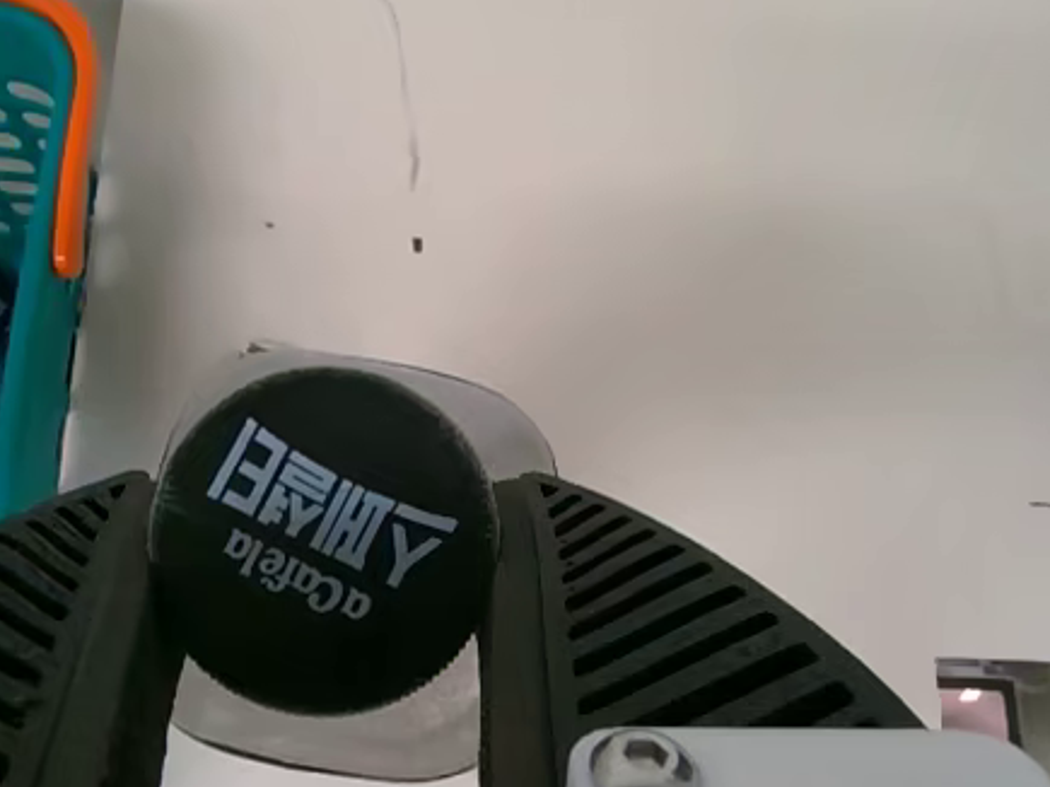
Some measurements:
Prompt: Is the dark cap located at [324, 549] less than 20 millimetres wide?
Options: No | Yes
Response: No

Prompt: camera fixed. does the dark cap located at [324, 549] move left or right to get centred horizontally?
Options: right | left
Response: right

